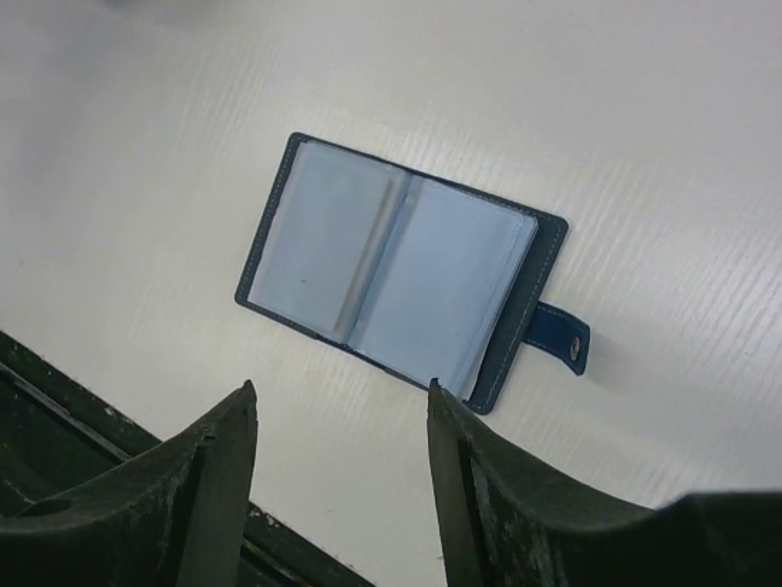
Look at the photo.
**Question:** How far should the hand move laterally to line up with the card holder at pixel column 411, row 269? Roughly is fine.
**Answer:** 31 mm to the right

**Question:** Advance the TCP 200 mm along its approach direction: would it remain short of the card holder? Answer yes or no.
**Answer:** No

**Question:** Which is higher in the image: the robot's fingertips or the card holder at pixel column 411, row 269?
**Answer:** The card holder at pixel column 411, row 269

